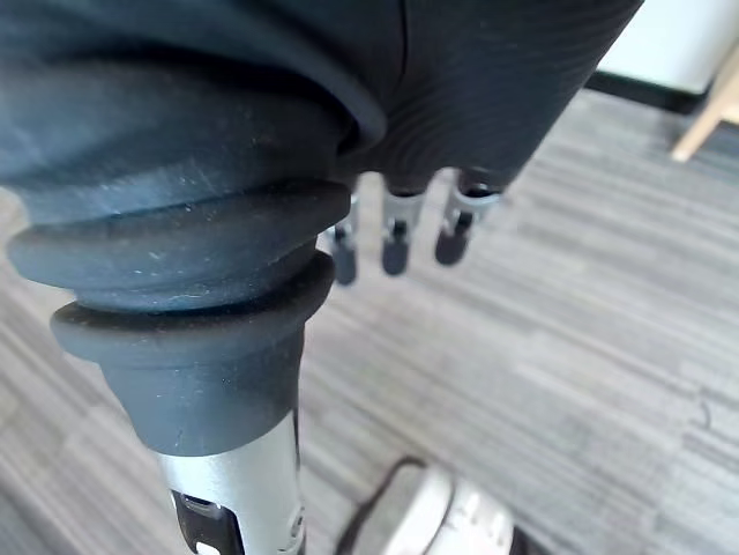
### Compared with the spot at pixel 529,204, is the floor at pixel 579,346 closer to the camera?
Yep.

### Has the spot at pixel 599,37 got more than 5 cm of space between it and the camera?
Yep.

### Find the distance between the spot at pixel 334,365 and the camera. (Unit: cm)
About 58.0 cm from the camera.

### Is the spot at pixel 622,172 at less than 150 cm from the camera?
Yep.

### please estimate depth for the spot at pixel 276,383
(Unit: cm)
The camera is 7.8 cm from the spot at pixel 276,383.

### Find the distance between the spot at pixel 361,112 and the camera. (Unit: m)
The camera is 0.064 m from the spot at pixel 361,112.

